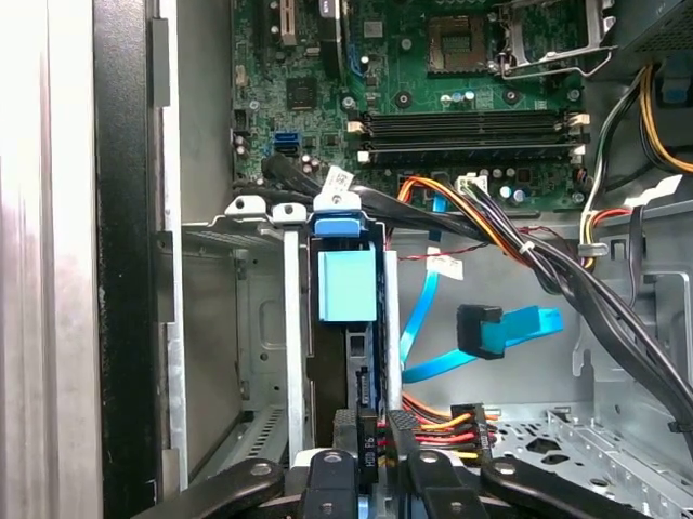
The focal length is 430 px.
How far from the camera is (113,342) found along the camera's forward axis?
0.470 feet

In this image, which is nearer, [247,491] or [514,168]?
[247,491]

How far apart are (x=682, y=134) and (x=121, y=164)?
360mm

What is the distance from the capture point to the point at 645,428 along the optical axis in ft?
0.814

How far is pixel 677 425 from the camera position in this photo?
0.184m

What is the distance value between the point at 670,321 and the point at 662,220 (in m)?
0.095

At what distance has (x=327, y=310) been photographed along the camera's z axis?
0.519 ft

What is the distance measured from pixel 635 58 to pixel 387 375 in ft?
0.876

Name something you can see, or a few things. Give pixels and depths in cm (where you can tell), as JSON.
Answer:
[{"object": "blue data cable", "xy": [498, 329]}, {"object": "cage walls", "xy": [253, 324], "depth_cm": 31.2}, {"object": "disk", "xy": [363, 373], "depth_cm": 16.3}]

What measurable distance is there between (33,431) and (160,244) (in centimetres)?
27.8

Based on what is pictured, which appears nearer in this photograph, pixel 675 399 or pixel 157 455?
pixel 157 455

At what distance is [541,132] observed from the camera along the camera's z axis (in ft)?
0.950

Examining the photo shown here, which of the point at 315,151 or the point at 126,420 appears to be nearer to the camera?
the point at 126,420

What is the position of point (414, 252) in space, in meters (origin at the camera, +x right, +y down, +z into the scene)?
(0.041, -0.007, 0.254)

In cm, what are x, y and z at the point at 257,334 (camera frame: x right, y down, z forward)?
(-6.3, 5.1, 31.2)

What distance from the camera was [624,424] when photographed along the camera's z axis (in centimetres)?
26.6

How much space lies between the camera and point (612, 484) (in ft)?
0.689

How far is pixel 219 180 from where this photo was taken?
266 millimetres
